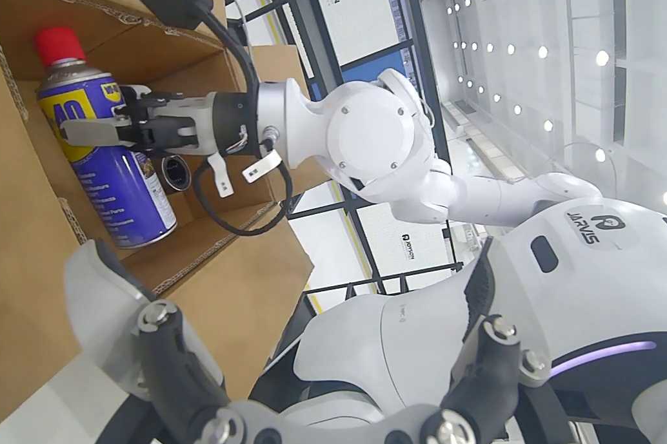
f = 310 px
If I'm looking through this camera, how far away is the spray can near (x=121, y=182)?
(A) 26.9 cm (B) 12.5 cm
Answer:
(A) 26.9 cm
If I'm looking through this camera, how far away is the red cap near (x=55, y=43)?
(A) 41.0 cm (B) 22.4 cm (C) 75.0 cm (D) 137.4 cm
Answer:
(B) 22.4 cm
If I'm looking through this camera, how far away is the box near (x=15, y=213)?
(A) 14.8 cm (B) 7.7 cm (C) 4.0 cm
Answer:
(A) 14.8 cm
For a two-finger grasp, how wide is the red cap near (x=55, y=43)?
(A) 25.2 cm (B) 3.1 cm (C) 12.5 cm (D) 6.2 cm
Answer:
(B) 3.1 cm
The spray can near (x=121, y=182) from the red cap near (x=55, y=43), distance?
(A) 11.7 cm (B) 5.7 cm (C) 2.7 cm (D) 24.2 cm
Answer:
(A) 11.7 cm
